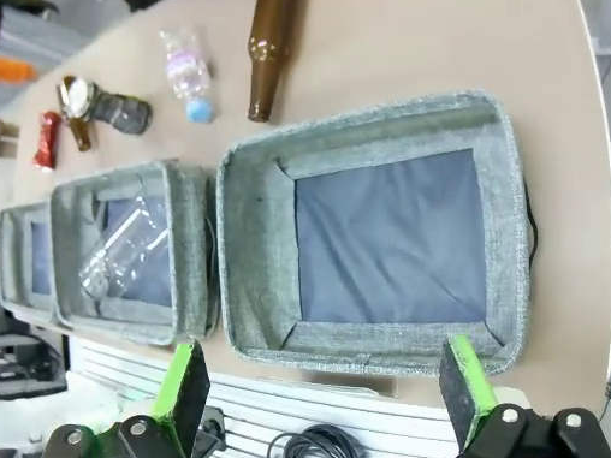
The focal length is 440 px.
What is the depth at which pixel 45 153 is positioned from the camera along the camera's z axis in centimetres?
78.9

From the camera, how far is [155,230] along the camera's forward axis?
0.614 m

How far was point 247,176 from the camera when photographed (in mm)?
476

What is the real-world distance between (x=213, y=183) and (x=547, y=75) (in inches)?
15.93

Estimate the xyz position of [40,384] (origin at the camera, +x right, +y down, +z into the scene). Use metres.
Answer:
(-1.508, 0.870, 2.052)

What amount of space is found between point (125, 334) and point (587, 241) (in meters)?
0.540

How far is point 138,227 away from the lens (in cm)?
63.6

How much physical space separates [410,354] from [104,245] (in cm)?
51.0

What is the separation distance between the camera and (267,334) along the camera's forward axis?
0.459 meters

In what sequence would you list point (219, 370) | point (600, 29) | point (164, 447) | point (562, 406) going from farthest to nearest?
point (600, 29) > point (219, 370) > point (562, 406) > point (164, 447)

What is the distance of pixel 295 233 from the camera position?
483mm

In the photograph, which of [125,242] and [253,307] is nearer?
[253,307]

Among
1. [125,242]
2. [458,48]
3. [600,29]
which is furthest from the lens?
[600,29]

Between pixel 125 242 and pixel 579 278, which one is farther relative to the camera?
pixel 125 242

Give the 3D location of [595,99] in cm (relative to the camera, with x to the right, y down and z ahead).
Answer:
(26.9, -12.2, 33.1)

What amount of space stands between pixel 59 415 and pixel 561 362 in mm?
954

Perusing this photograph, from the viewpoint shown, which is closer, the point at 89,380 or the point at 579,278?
the point at 579,278

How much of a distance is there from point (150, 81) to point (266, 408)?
56.9 centimetres

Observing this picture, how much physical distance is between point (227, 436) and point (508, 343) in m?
0.563

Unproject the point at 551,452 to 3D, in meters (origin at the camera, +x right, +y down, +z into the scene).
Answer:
(0.058, 0.052, 0.082)

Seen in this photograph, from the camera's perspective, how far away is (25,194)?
0.904 m

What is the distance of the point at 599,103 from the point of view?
1.082 ft

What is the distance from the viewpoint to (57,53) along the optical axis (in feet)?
6.034
